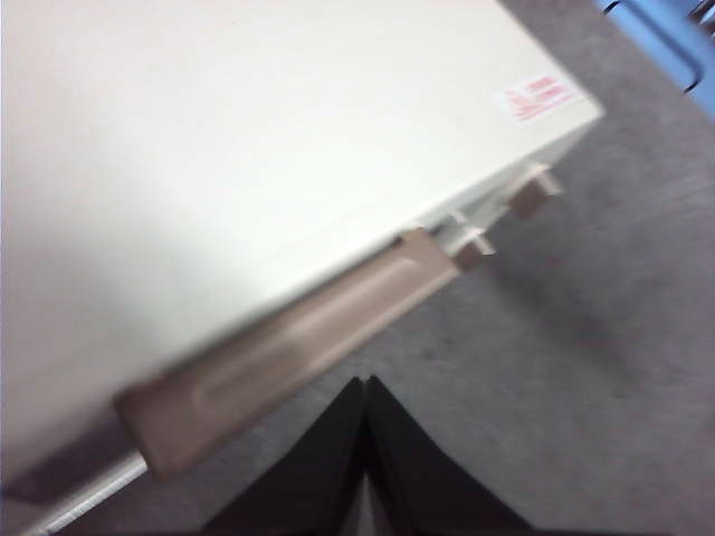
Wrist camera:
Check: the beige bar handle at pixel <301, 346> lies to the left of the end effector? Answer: yep
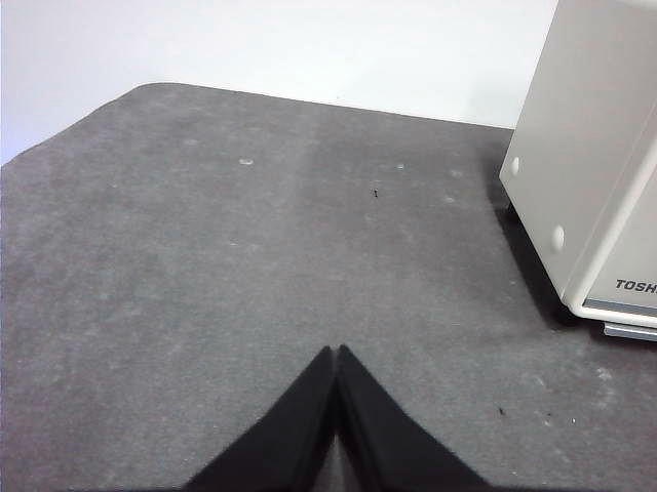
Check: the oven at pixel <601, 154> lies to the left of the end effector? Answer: nope
